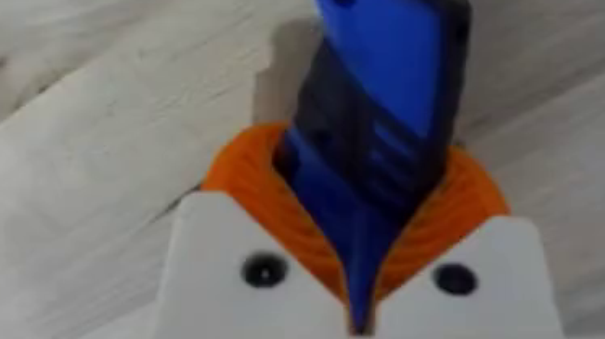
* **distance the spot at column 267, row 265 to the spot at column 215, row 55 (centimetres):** 8
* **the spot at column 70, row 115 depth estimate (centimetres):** 21
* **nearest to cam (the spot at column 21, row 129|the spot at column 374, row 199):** spot at column 374, row 199
